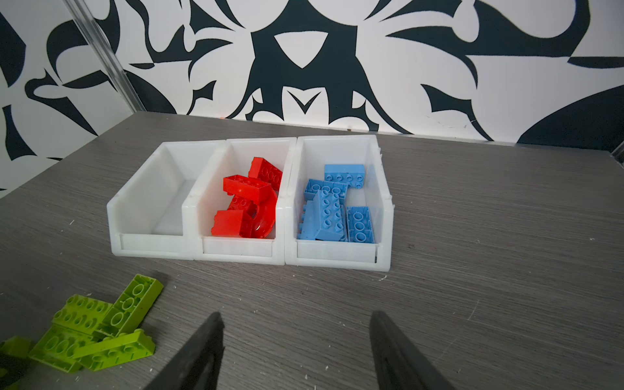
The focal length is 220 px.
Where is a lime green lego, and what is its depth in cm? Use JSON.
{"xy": [126, 313], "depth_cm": 25.7}
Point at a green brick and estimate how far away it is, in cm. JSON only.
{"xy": [53, 351], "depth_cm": 23.5}
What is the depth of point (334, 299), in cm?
25.8
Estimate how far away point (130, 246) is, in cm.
29.5
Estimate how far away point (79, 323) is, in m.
0.250
